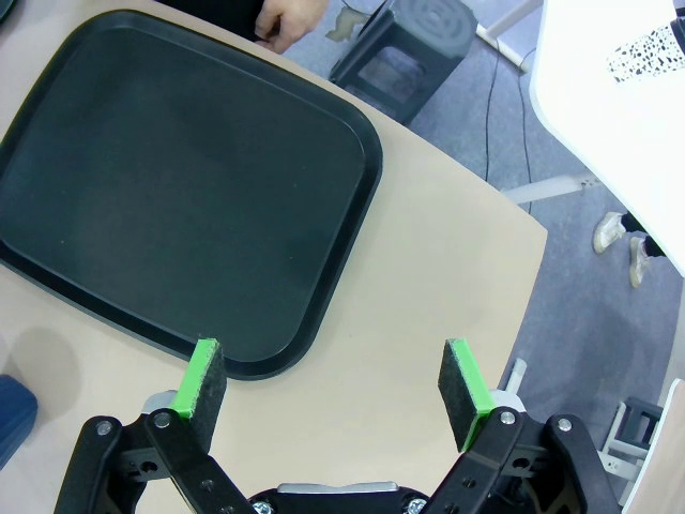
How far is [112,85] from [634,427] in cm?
262.0

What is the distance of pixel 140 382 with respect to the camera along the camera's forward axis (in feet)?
0.966

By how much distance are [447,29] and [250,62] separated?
89.1 centimetres

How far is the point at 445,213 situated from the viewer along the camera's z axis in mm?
389

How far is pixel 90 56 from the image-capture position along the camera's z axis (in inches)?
10.91

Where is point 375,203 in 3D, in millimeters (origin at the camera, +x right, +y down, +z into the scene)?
(30, -60, 365)

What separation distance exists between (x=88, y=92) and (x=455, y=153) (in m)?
1.347

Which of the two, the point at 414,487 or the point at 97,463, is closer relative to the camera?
the point at 97,463

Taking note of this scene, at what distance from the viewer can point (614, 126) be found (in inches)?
19.84

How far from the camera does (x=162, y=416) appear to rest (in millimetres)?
92

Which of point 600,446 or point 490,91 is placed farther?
point 600,446

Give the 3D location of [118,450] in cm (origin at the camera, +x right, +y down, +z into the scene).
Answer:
(-5.9, 4.8, 8.1)

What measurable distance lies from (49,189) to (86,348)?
0.146 meters

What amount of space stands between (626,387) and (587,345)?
0.555 meters

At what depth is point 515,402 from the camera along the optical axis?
10.5 cm

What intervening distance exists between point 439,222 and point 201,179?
0.234 meters

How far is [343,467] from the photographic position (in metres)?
0.348

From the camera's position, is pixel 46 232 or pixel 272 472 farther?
pixel 272 472

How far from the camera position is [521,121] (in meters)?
1.538

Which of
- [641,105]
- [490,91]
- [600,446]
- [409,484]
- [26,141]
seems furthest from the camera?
[600,446]

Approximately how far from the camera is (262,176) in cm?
33.0

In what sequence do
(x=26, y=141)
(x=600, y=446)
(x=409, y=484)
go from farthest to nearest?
1. (x=600, y=446)
2. (x=409, y=484)
3. (x=26, y=141)

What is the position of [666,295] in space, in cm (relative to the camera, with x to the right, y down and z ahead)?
(209.9, 18.5, 188.3)
